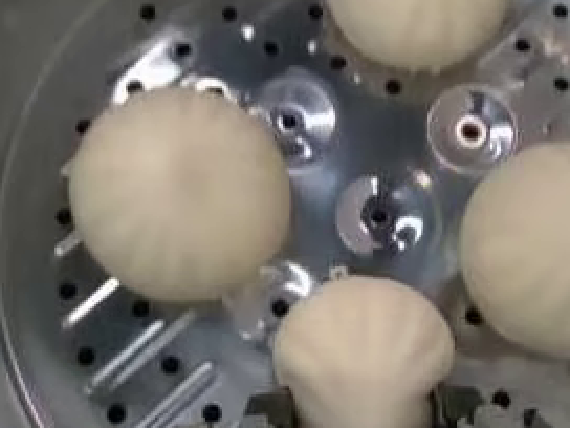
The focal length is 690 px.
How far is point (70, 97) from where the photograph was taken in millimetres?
257

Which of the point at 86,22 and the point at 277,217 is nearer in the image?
the point at 277,217

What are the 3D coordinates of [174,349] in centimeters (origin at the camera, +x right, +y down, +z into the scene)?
(-3.7, 4.7, 23.9)

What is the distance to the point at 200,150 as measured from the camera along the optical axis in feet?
0.708

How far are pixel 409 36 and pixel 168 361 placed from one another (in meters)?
0.140

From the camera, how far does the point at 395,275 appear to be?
0.785 feet

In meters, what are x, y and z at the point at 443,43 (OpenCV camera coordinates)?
(0.055, -0.059, 0.241)

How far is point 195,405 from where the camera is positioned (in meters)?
0.245

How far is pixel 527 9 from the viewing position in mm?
259

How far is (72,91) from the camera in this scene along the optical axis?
0.257 meters

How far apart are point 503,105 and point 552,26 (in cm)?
3.7

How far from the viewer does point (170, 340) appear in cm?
23.8

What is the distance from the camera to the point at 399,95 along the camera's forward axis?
0.841 ft

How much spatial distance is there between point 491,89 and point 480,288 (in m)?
0.078

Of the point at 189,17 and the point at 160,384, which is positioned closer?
the point at 160,384

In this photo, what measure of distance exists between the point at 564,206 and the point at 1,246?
18.3 cm

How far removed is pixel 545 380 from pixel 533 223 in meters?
0.074

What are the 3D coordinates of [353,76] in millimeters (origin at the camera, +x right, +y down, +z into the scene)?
(26, -51, 259)

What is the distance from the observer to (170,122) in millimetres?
218

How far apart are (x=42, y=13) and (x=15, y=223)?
0.073 m
